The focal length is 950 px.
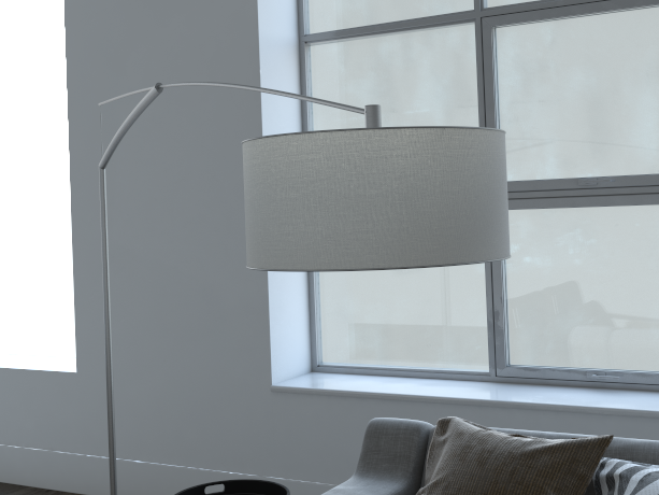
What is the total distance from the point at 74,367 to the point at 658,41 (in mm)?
16321

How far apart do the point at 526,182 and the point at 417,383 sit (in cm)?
97

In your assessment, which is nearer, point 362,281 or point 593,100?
point 362,281

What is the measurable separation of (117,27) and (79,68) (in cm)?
31

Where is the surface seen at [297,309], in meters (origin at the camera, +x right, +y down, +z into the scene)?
(-0.15, 0.28, 4.39)

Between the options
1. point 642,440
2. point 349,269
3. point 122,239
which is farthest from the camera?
point 122,239

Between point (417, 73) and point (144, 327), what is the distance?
1308 centimetres

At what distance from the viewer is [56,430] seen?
491 centimetres

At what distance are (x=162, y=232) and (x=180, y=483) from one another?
3.79 ft

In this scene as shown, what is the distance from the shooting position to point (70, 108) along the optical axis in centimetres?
476

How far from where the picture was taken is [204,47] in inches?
170

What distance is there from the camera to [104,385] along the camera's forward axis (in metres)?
4.73

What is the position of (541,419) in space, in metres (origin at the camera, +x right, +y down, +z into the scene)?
(0.80, 0.64, 3.59)

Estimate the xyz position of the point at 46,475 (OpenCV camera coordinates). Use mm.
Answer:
(-1415, 1136, 4939)

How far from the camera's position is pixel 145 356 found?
4.58 meters

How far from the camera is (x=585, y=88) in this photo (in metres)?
17.7

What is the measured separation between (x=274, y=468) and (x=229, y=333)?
2.04ft

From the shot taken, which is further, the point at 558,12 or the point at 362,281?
the point at 362,281

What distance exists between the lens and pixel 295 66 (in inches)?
173

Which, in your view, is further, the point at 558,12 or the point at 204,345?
the point at 204,345

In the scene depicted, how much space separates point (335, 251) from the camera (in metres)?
1.37

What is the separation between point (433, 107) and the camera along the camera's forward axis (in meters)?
16.6

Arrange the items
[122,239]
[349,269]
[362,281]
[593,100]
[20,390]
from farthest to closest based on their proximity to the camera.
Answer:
1. [593,100]
2. [362,281]
3. [20,390]
4. [122,239]
5. [349,269]
